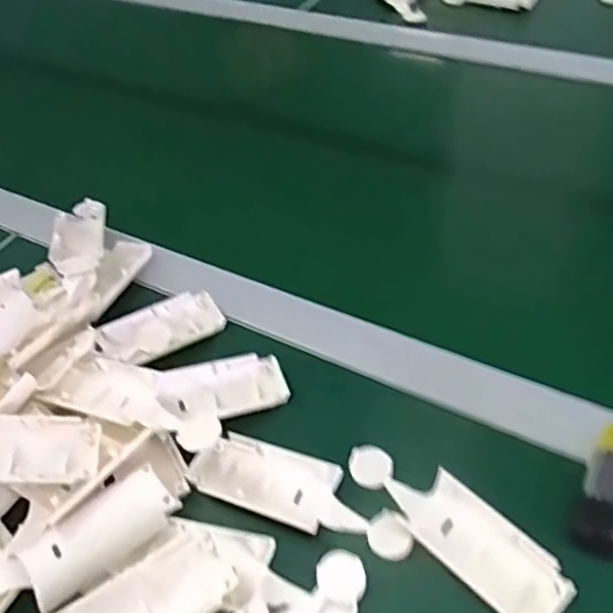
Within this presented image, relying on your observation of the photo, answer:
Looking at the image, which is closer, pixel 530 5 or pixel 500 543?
pixel 500 543

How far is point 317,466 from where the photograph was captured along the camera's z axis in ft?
1.33

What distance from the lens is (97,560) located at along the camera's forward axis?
14.73 inches

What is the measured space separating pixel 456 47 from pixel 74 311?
422 millimetres

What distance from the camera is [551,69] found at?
2.050ft

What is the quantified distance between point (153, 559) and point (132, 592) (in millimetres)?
19

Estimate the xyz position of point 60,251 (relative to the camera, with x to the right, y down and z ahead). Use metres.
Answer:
(-0.190, -0.043, 0.534)

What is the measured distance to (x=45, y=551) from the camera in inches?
14.72

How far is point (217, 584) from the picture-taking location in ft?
1.16

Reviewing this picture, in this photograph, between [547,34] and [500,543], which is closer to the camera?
[500,543]

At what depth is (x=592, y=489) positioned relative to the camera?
1.210 feet

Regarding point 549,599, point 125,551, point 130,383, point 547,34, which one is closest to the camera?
point 549,599

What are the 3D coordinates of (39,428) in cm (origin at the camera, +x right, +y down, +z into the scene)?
(-15.3, 7.0, 40.0)

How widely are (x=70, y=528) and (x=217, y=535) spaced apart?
0.08 m

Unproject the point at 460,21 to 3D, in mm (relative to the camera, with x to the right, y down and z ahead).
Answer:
(190, -354, 841)

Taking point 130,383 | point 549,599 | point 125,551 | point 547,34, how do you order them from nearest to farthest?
point 549,599
point 125,551
point 130,383
point 547,34

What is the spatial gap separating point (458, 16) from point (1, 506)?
0.74 m

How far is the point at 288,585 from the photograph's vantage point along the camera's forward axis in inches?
14.47

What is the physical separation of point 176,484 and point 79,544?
62 mm

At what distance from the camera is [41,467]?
0.39 meters

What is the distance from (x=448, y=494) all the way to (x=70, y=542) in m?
0.21

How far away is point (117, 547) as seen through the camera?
378 mm

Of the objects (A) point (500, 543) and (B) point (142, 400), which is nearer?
(A) point (500, 543)
